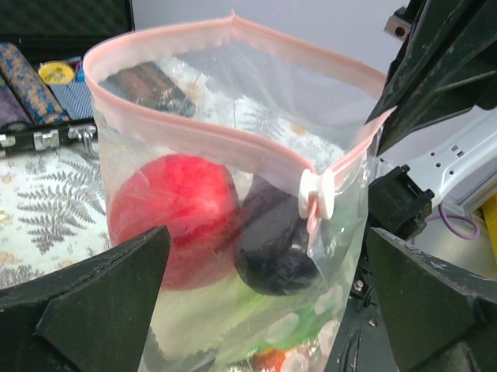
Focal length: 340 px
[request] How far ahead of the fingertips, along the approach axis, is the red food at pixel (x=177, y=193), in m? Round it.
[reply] Around 0.02 metres to go.
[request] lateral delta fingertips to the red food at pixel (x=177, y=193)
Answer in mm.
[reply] Looks like 42 millimetres left.
